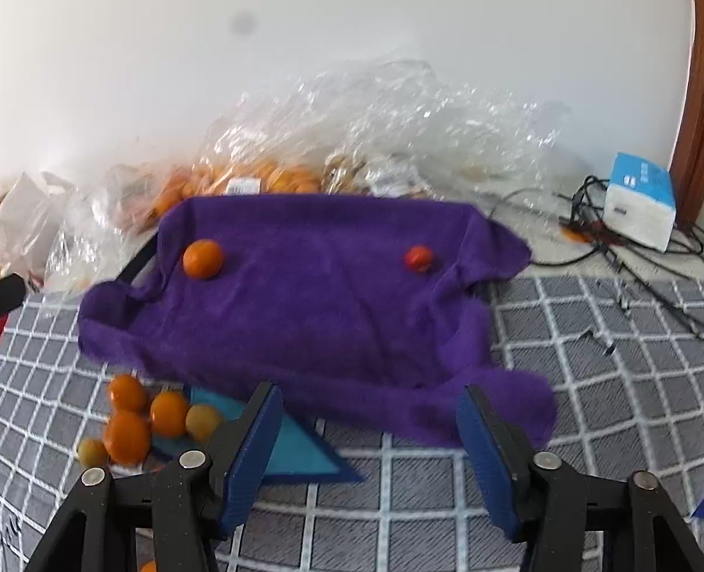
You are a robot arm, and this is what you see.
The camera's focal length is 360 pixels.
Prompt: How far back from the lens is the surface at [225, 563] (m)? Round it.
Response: 0.15 metres.

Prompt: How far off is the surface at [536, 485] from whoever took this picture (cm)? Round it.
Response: 6 centimetres.

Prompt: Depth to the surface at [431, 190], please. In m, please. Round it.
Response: 0.35 metres.

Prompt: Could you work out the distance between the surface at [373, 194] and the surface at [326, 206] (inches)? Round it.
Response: 2 inches.

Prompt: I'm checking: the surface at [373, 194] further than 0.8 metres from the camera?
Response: No.

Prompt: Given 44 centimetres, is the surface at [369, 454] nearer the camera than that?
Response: Yes.

